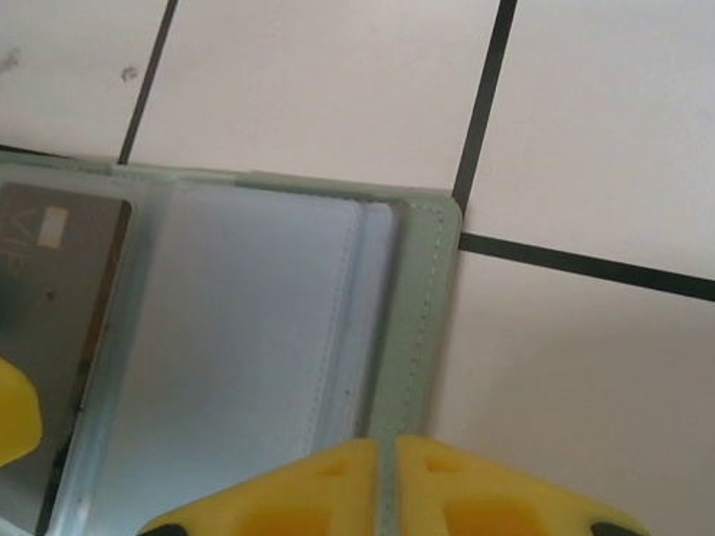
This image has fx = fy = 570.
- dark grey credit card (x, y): (51, 323)
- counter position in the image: (663, 92)
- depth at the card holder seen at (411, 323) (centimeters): 12.2
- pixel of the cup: No cup in this image.
